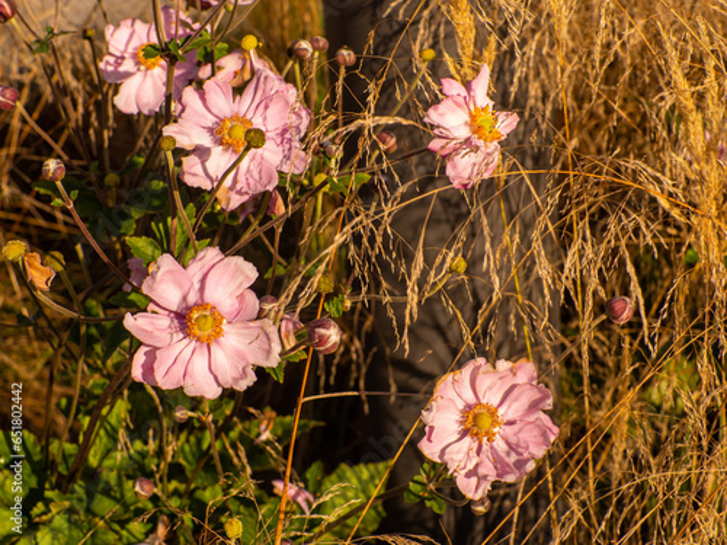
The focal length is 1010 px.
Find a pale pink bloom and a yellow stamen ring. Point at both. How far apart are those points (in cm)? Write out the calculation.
Pale pink bloom: pixel (201, 326), depth ≈ 43.3 cm
Yellow stamen ring: pixel (482, 422), depth ≈ 46.3 cm
Difference in the image plane ≈ 13.2 cm
Depth difference = 46.3 - 43.3 = 3.0 cm
Straight-line distance = √(difference in the image plane² + depth difference²) = √(13.2² + 3.0²) = 13.5 cm
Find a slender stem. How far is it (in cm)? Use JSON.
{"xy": [87, 234], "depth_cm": 43.9}
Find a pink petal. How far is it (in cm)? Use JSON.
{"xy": [154, 329], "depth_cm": 42.8}
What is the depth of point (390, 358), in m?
0.554
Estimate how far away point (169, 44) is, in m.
0.446
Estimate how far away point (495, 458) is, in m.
0.463
